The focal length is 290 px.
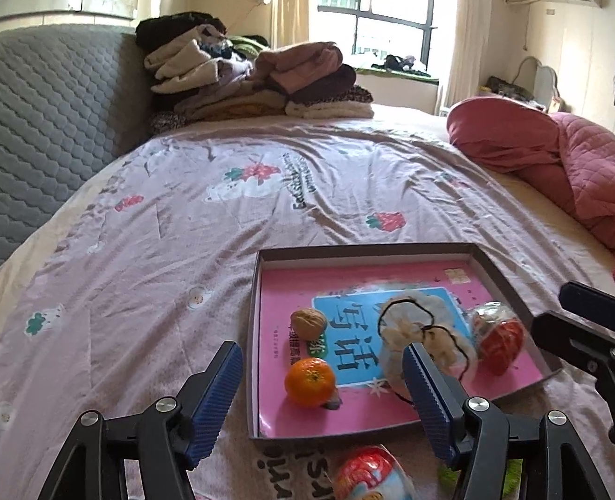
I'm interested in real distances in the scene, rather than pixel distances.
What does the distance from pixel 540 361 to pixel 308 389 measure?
251 mm

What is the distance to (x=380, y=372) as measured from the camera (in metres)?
0.238

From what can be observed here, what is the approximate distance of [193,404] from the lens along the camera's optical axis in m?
0.074

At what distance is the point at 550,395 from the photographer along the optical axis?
0.192 metres

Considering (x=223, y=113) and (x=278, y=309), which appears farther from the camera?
(x=223, y=113)

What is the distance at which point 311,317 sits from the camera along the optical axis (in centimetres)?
26.3

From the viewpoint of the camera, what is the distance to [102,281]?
12.70 inches

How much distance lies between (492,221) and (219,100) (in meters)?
1.122

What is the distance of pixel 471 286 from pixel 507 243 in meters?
0.169

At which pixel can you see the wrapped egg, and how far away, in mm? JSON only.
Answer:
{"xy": [374, 492], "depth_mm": 117}

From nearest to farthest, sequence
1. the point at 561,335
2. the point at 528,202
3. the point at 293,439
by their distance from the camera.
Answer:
1. the point at 561,335
2. the point at 293,439
3. the point at 528,202

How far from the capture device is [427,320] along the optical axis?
22.7 centimetres

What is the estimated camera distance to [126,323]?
0.271 metres

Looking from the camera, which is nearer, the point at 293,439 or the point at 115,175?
the point at 293,439

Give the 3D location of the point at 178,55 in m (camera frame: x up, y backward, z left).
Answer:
(0.822, -0.919, 0.549)

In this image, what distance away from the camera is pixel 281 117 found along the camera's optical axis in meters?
1.067

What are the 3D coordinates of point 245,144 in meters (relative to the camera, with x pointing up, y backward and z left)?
(0.287, -0.732, 0.171)

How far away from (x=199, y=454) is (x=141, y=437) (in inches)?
0.71
